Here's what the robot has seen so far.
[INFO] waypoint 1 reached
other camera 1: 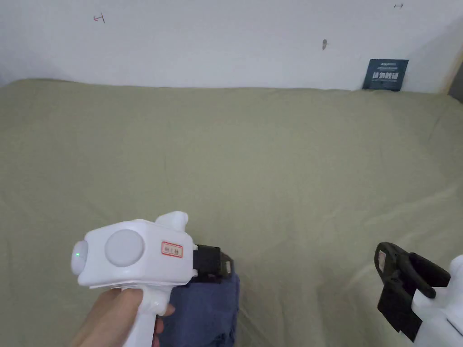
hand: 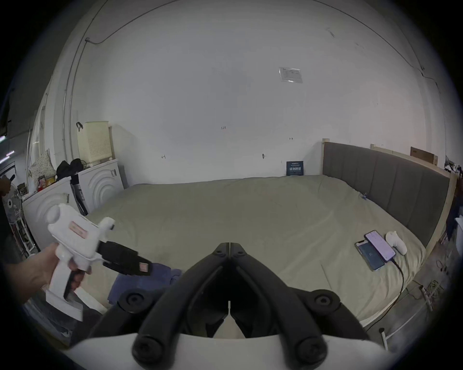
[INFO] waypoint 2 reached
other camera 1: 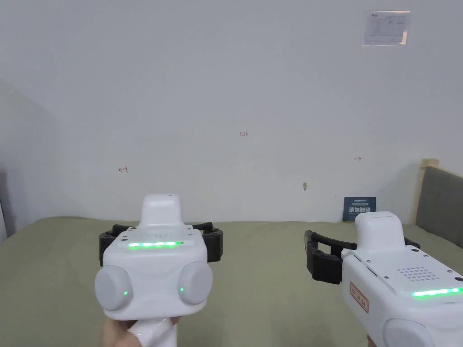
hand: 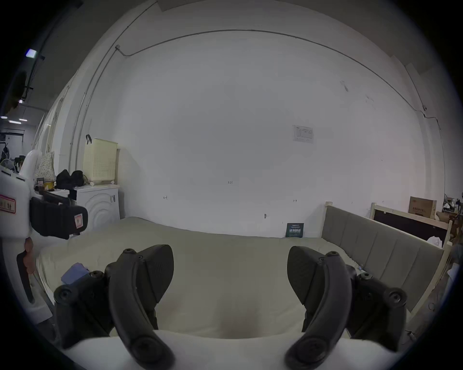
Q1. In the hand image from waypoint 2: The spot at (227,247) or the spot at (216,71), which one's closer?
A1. the spot at (227,247)

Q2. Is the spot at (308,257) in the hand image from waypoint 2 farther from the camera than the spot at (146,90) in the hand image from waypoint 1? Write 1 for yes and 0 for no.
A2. 0

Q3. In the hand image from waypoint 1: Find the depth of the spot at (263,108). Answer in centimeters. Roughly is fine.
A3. 107 centimeters

